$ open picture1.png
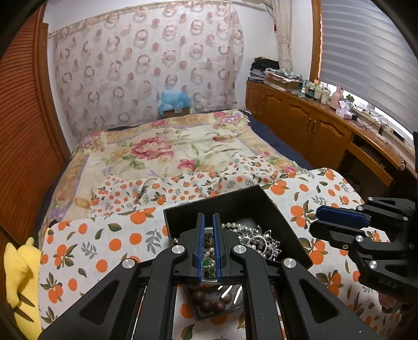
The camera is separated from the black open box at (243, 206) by 21.7 centimetres.
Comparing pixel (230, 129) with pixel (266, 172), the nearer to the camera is pixel (266, 172).
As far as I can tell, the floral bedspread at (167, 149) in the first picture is 91.8 centimetres from the camera.
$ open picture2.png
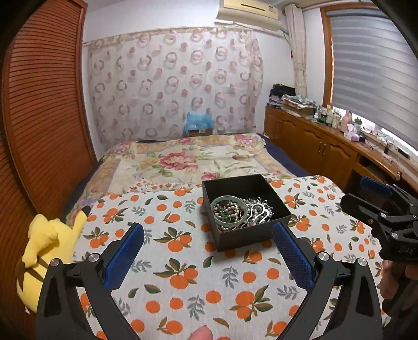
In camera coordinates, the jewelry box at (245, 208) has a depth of 29.2 centimetres.
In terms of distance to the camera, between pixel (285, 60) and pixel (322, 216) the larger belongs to pixel (285, 60).
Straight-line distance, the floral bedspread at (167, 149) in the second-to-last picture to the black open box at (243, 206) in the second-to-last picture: 78.7 centimetres.
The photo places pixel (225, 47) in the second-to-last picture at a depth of 145.4 centimetres.
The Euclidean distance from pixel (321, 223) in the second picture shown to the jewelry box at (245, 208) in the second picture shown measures 18.4 centimetres.
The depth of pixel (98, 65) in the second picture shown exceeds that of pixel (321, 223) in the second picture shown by 100.5 centimetres.
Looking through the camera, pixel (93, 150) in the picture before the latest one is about 89.0 centimetres away.
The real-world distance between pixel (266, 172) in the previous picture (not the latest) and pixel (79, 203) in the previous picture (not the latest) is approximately 88.8 centimetres.
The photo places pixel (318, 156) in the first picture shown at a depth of 118.2 centimetres.
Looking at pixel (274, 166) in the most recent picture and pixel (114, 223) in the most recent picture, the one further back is pixel (274, 166) in the most recent picture.
